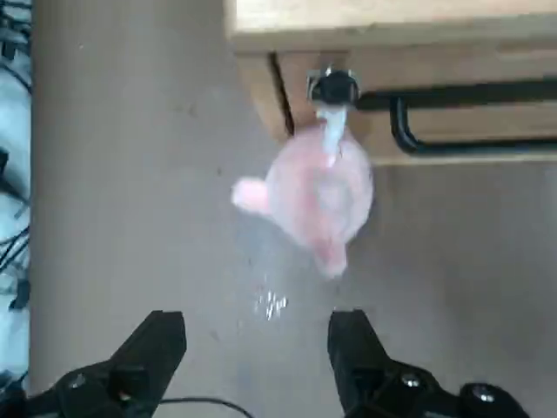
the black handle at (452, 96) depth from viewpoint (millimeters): 183
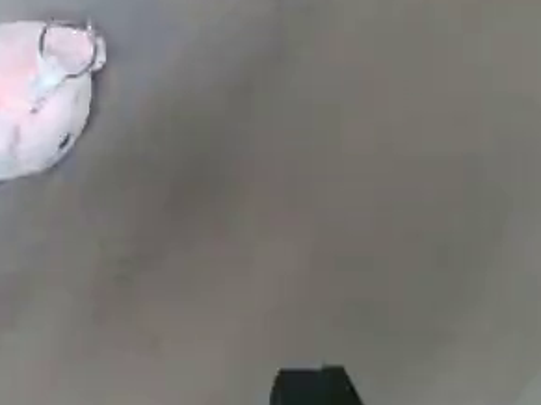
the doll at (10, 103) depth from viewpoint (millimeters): 297
